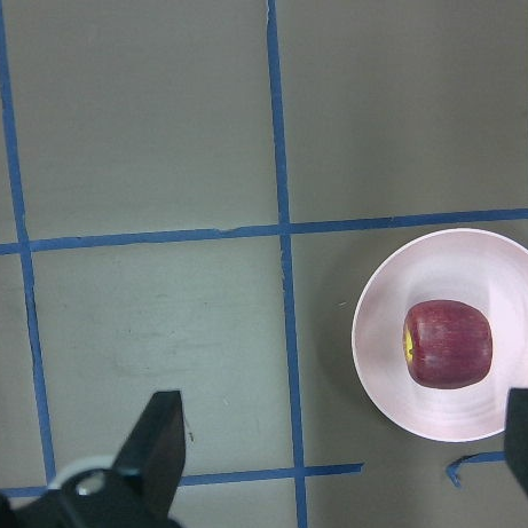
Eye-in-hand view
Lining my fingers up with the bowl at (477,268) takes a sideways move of 14cm to the right.
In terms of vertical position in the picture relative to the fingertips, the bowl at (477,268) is further up.
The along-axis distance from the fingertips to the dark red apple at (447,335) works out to 27cm.
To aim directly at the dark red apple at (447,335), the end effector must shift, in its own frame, down.
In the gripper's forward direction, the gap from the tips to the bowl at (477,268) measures 34cm.
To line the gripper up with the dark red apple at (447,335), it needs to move 10cm to the right.
